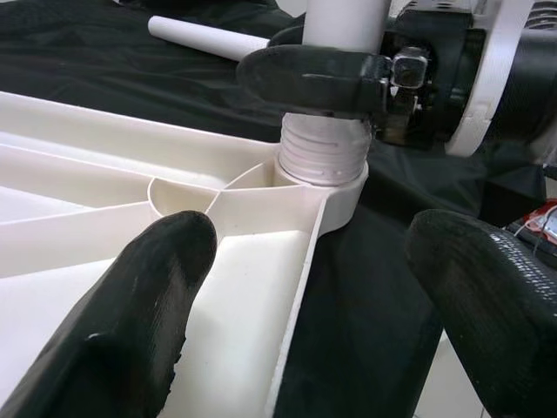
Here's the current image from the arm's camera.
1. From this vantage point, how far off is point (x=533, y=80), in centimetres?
12.7 centimetres
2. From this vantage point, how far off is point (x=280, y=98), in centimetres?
15.2 centimetres
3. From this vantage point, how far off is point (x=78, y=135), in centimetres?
25.4 centimetres
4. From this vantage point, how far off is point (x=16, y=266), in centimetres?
18.0 centimetres
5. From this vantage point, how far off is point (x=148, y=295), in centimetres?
6.3 centimetres
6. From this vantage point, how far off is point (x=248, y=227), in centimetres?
20.8 centimetres
